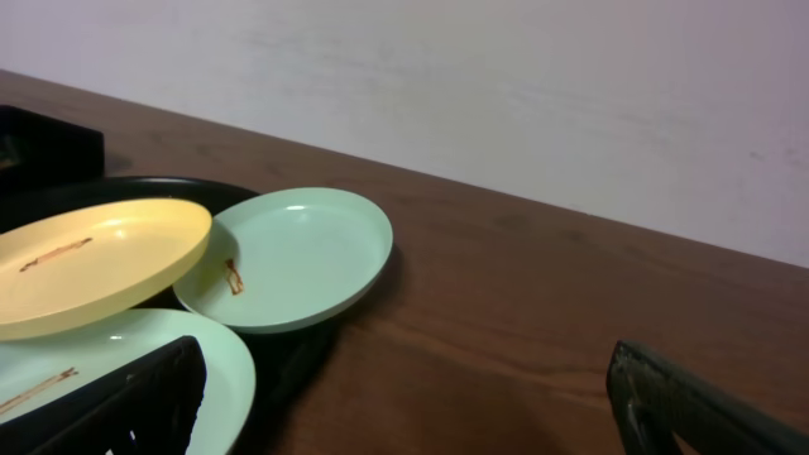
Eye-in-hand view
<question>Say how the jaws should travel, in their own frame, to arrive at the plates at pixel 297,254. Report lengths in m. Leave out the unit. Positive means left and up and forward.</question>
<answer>[0.097, -0.110, 0.261]</answer>
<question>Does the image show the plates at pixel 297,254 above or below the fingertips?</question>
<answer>above</answer>
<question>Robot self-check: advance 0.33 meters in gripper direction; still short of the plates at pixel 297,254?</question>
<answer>nope</answer>
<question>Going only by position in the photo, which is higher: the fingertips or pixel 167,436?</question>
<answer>the fingertips</answer>
